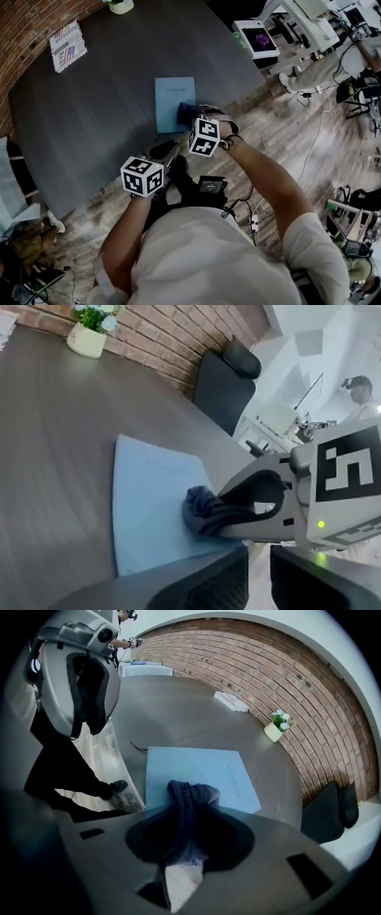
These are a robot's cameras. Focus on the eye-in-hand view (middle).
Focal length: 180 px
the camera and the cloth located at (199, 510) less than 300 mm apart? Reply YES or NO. YES.
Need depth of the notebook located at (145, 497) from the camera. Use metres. 0.224 m.
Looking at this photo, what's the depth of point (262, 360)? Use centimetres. 116.8 cm.
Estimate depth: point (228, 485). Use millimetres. 222 mm.
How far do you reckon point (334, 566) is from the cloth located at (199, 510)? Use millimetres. 163 mm.
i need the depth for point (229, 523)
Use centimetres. 19.5 cm.
